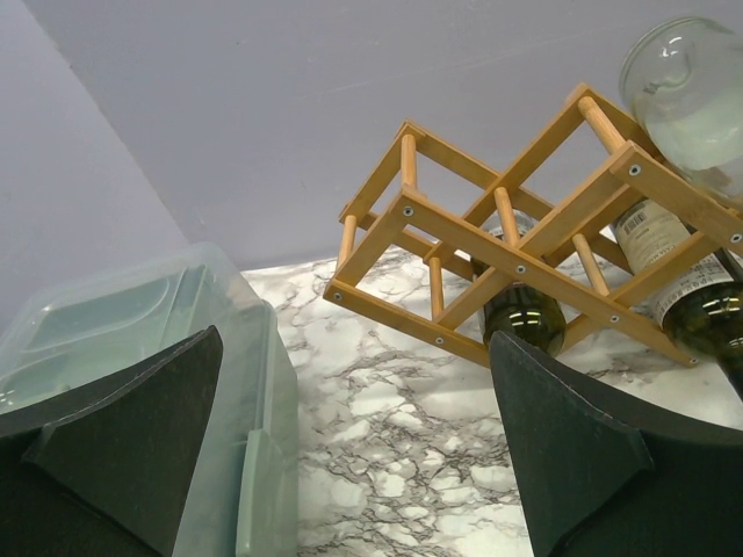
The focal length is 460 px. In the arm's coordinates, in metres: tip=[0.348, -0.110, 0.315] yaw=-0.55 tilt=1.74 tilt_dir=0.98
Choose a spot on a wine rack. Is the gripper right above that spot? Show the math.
Wine rack: at (633, 174)
Going straight down, the gripper lands: below the image
Error right in the image ~ 0.167 m
Error up in the image ~ 0.170 m
Image right, in the arm's axes = (cos(yaw), sin(yaw)) = (cos(-0.55), sin(-0.55)) = (0.853, -0.523)
Image up, in the arm's axes = (-sin(yaw), cos(yaw)) = (0.523, 0.853)
Move = error right * image right + error up * image up = 0.167 * (0.853, -0.523) + 0.170 * (0.523, 0.853) = (0.231, 0.058) m
Goal = tip + move = (0.348, -0.110) + (0.231, 0.058) = (0.579, -0.052) m
Length of the move = sqrt(0.231**2 + 0.058**2) = 0.238 m
Lined up (within 0.02 m)? 0.238 >= 0.02, so no
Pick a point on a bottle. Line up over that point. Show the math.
Bottle: at (519, 310)
Going straight down, the gripper lands: below the image
Error right in the image ~ 0.092 m
Error up in the image ~ 0.183 m
Image right, in the arm's axes = (cos(yaw), sin(yaw)) = (cos(-0.55), sin(-0.55)) = (0.853, -0.523)
Image up, in the arm's axes = (-sin(yaw), cos(yaw)) = (0.523, 0.853)
Move = error right * image right + error up * image up = 0.092 * (0.853, -0.523) + 0.183 * (0.523, 0.853) = (0.174, 0.108) m
Goal = tip + move = (0.348, -0.110) + (0.174, 0.108) = (0.522, -0.002) m
Length of the move = sqrt(0.174**2 + 0.108**2) = 0.205 m
Lined up before the move (within 0.02 m)? 0.205 >= 0.02, so no
